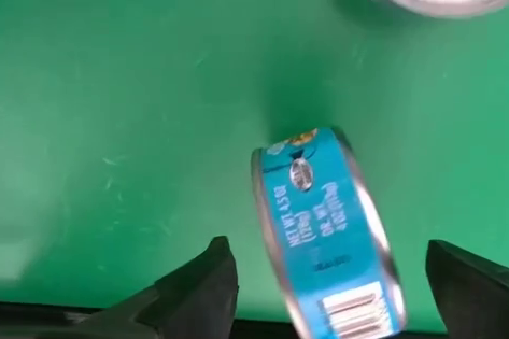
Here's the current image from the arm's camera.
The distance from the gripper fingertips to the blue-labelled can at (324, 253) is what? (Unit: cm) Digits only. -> 1.0
